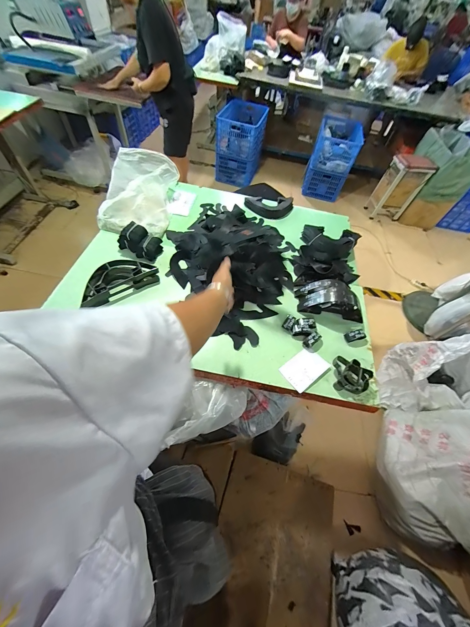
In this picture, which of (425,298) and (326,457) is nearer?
(326,457)

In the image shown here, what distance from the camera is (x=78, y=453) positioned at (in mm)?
143

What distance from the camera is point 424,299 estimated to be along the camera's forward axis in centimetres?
194.4

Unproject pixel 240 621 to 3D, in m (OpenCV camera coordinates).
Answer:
(0.022, 1.176, 0.918)

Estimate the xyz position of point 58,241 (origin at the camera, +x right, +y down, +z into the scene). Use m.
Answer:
(-1.533, -0.621, 2.084)

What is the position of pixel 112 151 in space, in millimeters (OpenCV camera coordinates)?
(-1123, -1475, 2192)

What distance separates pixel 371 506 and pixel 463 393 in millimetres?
788

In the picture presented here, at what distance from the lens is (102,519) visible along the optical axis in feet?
0.47

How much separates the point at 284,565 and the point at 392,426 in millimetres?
852

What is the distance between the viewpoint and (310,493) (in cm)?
114.7

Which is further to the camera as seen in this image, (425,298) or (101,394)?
(425,298)

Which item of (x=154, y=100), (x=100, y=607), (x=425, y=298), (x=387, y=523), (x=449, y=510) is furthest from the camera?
(x=425, y=298)

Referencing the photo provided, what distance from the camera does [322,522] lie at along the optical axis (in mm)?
1108

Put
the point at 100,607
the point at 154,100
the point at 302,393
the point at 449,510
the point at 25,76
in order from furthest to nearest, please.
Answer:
the point at 154,100
the point at 25,76
the point at 449,510
the point at 302,393
the point at 100,607

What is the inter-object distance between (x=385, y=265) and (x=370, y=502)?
6.348ft

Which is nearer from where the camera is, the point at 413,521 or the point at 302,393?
the point at 302,393

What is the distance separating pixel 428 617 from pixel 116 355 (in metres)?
1.42

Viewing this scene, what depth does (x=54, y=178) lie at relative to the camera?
2000 mm

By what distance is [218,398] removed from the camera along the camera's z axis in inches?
30.68

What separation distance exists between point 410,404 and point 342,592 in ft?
3.16

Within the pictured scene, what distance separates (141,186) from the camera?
1.08 metres

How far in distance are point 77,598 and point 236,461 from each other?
1.25m

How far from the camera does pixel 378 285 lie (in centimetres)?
209.2
